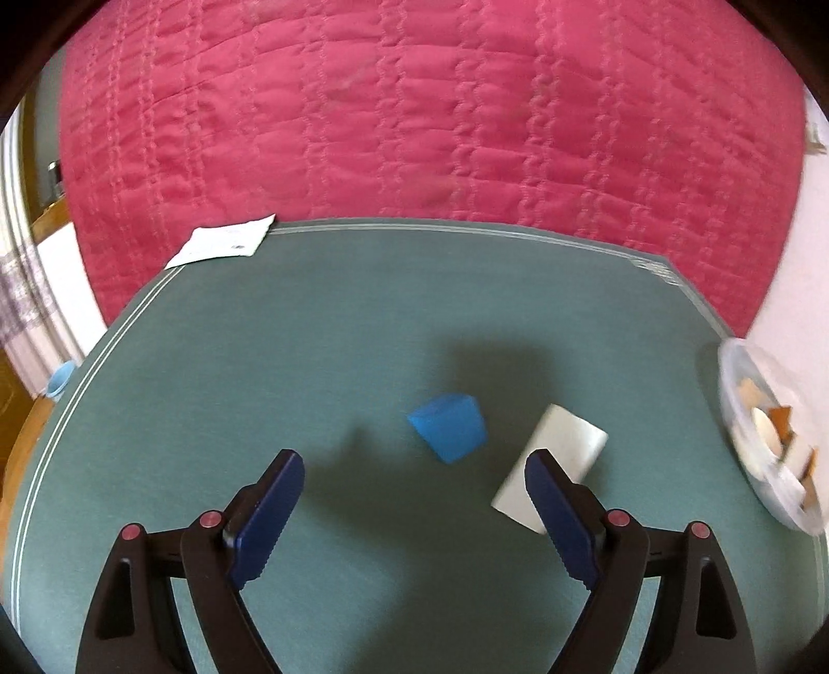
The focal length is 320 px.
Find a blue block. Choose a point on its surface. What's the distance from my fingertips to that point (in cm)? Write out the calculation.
Where the fingertips would meet: at (416, 446), depth ≈ 13.1 cm
Blue block: at (448, 425), depth ≈ 16.0 cm
Ahead = object depth − fingertip depth = 16.0 − 13.1 = 2.9 cm
Right of the fingertips ≈ 1.6 cm
Down from the fingertips ≈ -0.3 cm
Total distance = √(ahead² + right² + down²) = √(2.9² + 1.6² + (-0.3)²) = 3.3 cm
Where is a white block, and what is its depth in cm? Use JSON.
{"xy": [565, 441], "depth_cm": 13.3}
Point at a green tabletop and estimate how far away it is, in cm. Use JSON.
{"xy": [259, 363], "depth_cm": 20.8}
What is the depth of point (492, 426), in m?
0.179
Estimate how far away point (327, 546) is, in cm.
12.6
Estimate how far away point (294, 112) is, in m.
0.302
